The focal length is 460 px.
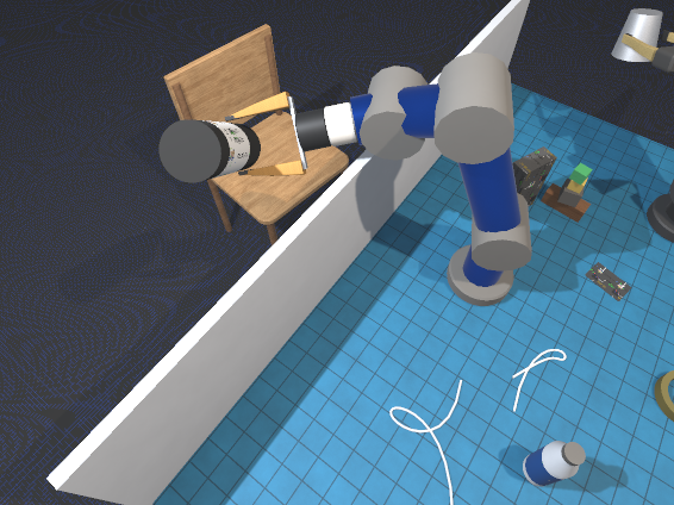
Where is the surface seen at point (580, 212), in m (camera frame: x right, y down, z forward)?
(0.579, -0.095, 1.067)

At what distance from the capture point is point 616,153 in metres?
1.21

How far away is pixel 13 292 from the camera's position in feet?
6.63

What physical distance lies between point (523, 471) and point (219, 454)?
1.746ft

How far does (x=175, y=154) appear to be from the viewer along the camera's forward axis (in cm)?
65.1

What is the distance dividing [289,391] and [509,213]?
1.707ft

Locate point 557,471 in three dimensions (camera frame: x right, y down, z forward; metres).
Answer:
(0.334, 0.329, 0.707)

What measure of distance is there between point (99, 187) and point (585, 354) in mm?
2237

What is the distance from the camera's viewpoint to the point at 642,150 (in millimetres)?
1214

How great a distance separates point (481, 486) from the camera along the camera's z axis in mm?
810

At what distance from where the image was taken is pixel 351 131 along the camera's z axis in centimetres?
74.5

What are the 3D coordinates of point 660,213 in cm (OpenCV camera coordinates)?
(77.0, -9.2, 105.9)

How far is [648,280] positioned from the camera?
100.6 centimetres

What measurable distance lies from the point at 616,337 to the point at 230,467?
31.12 inches

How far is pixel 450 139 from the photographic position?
618mm

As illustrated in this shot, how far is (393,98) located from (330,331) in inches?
19.30

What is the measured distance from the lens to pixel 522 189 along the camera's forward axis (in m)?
1.01
